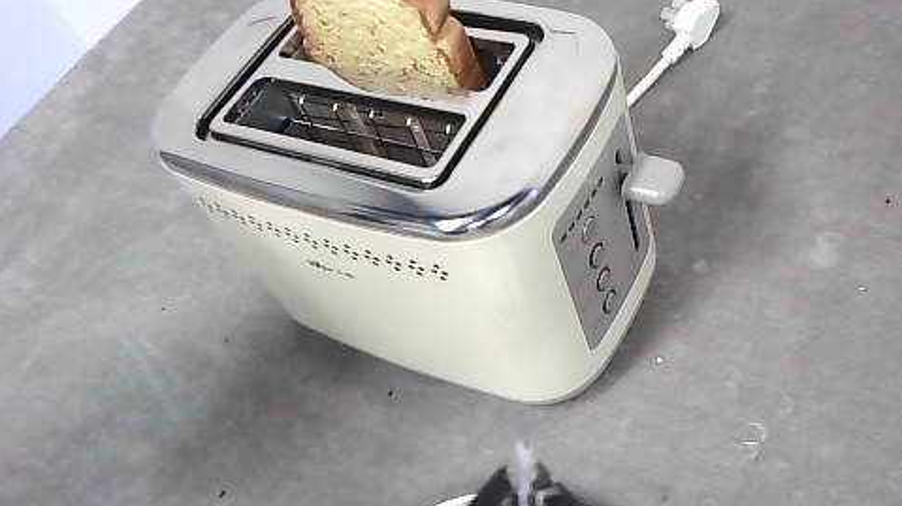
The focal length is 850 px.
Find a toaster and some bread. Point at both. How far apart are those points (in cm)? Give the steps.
Toaster: at (464, 237), depth ≈ 38.2 cm
Bread: at (371, 15), depth ≈ 44.8 cm
Difference in the image plane ≈ 13.4 cm
Depth difference = 44.8 − 38.2 = 6.6 cm
Total distance = √(difference in the image plane² + depth difference²) = √(13.4² + 6.6²) = 14.9 cm
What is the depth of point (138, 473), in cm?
56.9
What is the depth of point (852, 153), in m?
0.575
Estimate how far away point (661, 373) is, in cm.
51.6
